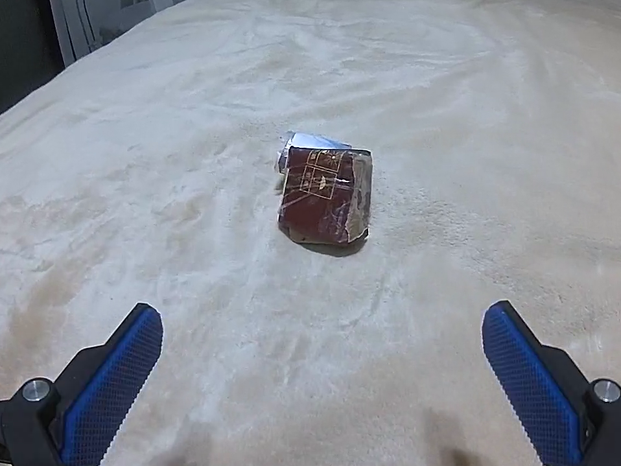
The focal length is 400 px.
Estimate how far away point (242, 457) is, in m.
0.143
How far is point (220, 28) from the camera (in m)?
0.639
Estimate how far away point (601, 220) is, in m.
0.232
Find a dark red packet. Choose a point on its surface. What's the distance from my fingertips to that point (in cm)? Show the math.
Where the fingertips would meet: at (322, 308), depth ~ 12.9 cm
Dark red packet: at (325, 197), depth ~ 23.6 cm
Ahead = object depth - fingertip depth = 23.6 - 12.9 = 10.7 cm
Right of the fingertips ~ 0.2 cm
Down from the fingertips ~ -3.8 cm
Distance = sqrt(ahead**2 + right**2 + down**2) = sqrt(10.7**2 + 0.2**2 + (-3.8)**2) = 11.4 cm
